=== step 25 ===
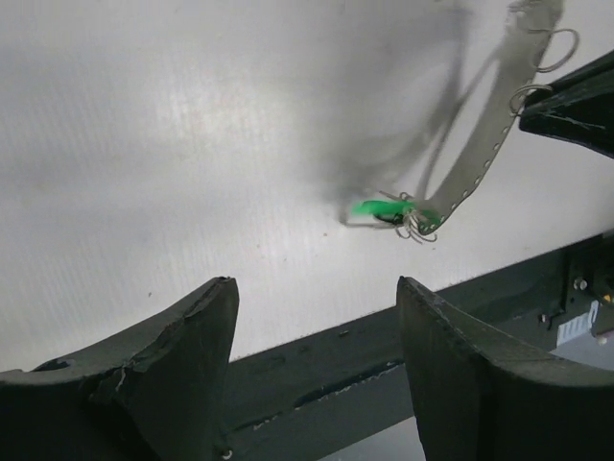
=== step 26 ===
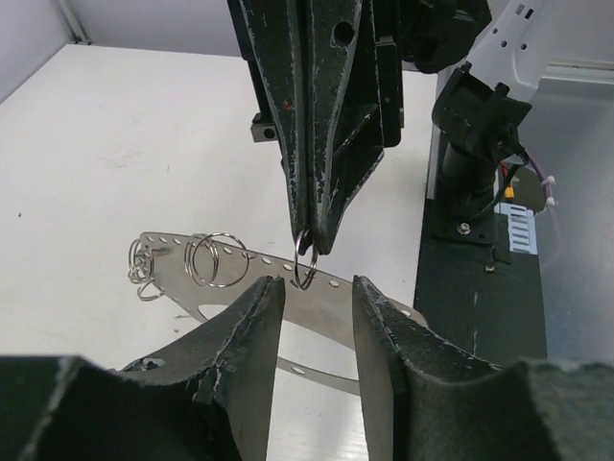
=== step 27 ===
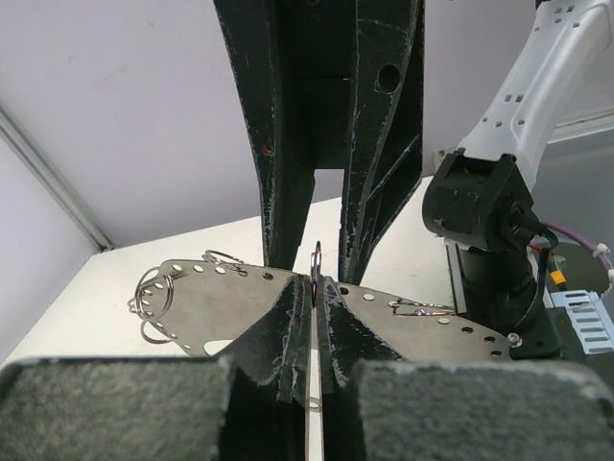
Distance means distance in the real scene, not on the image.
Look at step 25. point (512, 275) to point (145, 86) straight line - 0.360 metres
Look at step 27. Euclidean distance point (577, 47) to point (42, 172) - 0.847 metres
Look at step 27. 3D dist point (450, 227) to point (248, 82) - 0.247 metres
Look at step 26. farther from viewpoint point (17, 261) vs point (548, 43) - Point (17, 261)
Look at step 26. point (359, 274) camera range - 0.456 metres
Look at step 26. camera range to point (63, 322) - 0.446 metres
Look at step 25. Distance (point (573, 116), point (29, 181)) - 0.272 metres
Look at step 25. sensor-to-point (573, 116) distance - 0.177 metres
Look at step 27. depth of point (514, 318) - 0.373 metres
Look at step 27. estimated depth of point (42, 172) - 0.782 metres
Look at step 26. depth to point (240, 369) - 0.073 metres
